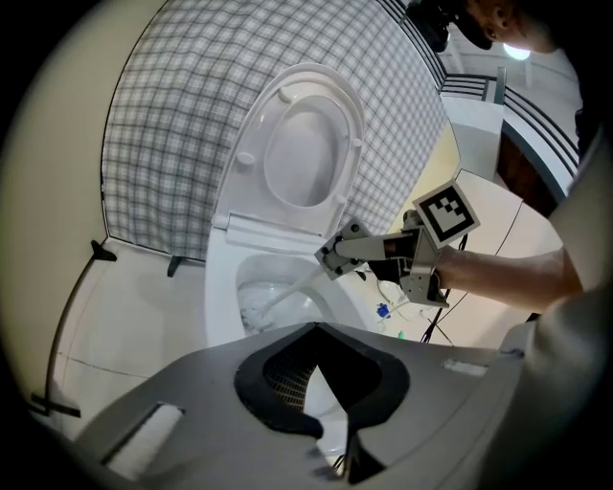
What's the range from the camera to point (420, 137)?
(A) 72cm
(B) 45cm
A
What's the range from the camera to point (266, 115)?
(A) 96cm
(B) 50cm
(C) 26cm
C
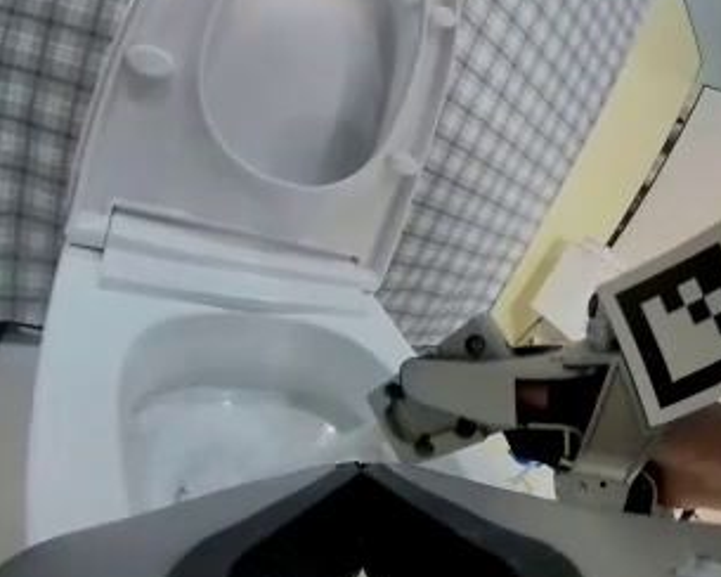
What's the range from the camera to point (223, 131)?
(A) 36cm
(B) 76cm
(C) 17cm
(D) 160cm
A
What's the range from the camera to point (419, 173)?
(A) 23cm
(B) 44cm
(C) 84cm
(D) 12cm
B
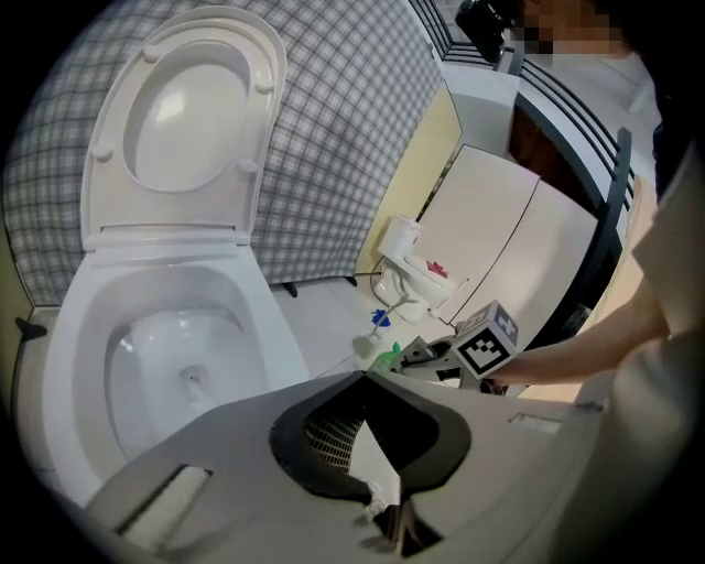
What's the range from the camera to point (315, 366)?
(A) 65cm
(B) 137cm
A
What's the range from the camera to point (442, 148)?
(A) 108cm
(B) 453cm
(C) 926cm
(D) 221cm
A
